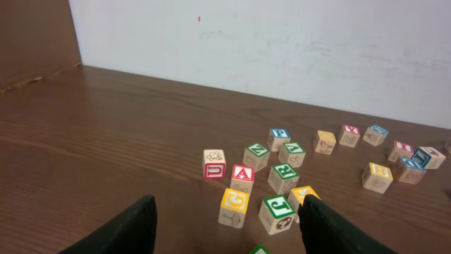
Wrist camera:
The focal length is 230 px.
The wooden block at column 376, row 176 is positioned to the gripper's right.
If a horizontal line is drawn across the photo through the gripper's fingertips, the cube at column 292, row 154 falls above it.
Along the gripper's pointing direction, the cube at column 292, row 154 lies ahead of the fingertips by 232 millimeters.
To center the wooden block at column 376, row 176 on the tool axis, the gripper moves 223 millimeters right and 141 millimeters down.
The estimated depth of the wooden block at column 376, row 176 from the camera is 337 millimeters.
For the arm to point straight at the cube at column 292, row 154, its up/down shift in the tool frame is 123 millimeters down.
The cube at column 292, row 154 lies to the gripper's right.
